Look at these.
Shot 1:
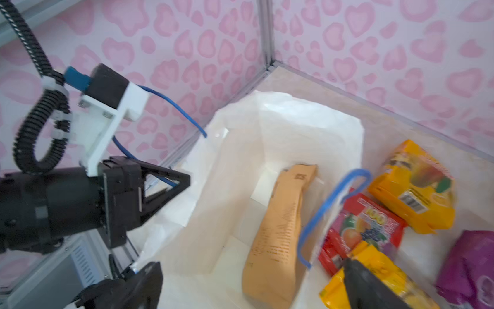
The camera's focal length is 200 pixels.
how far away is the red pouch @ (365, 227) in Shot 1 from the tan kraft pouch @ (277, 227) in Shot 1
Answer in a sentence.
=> The segment joining the tan kraft pouch @ (277, 227) in Shot 1 and the red pouch @ (365, 227) in Shot 1 has a length of 0.177 metres.
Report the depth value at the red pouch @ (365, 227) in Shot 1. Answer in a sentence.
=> The distance from the camera to the red pouch @ (365, 227) in Shot 1 is 0.377 metres.
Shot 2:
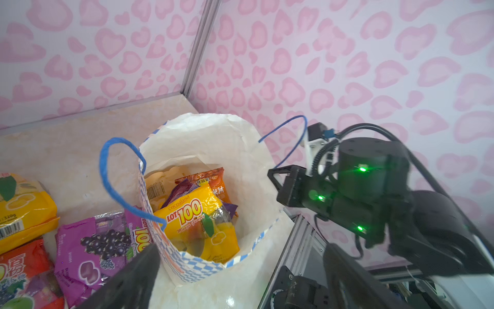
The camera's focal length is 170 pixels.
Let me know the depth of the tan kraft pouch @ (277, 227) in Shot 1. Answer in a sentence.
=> From the look of it, the tan kraft pouch @ (277, 227) in Shot 1 is 0.367 metres from the camera.
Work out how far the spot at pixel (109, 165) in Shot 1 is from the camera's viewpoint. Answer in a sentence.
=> From the look of it, the spot at pixel (109, 165) in Shot 1 is 0.174 metres from the camera.
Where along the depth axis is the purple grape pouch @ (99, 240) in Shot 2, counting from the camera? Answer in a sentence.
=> Along the camera's viewing axis, the purple grape pouch @ (99, 240) in Shot 2 is 0.329 metres out.
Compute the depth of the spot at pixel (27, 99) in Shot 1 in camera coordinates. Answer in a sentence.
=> The camera sees the spot at pixel (27, 99) in Shot 1 at a depth of 0.384 metres.
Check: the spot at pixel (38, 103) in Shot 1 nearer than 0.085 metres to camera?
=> No.
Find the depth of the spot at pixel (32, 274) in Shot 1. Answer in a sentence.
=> The distance between the lens and the spot at pixel (32, 274) in Shot 1 is 0.513 metres.
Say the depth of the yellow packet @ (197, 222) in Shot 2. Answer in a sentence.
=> The depth of the yellow packet @ (197, 222) in Shot 2 is 0.338 metres.
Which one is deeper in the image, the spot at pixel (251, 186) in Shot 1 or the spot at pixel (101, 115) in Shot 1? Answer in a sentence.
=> Out of the spot at pixel (101, 115) in Shot 1 and the spot at pixel (251, 186) in Shot 1, the one further from the camera is the spot at pixel (251, 186) in Shot 1.
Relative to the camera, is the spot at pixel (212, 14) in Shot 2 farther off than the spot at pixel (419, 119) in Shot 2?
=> Yes.
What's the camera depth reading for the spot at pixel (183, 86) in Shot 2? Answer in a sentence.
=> Relative to the camera, the spot at pixel (183, 86) in Shot 2 sits at a depth of 0.783 metres.
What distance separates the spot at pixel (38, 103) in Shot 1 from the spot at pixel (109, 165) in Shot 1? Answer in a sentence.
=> A straight line from the spot at pixel (38, 103) in Shot 1 to the spot at pixel (109, 165) in Shot 1 would be 0.061 metres long.
